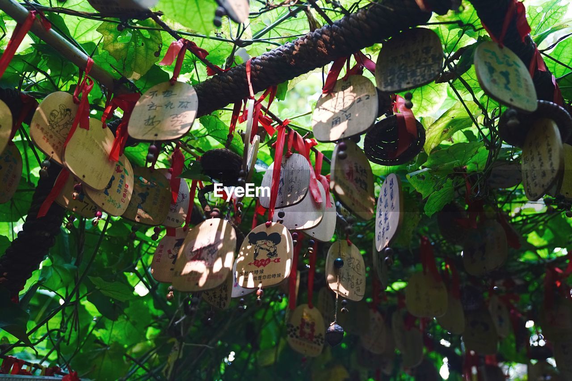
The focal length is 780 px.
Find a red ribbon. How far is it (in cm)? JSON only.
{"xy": [53, 192], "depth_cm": 95.3}
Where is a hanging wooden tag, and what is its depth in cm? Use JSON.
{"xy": [541, 159], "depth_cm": 86.2}
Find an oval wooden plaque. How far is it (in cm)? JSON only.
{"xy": [353, 180], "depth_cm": 87.9}
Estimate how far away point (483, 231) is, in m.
1.191
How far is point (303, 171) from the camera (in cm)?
97.4
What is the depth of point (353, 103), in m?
0.874
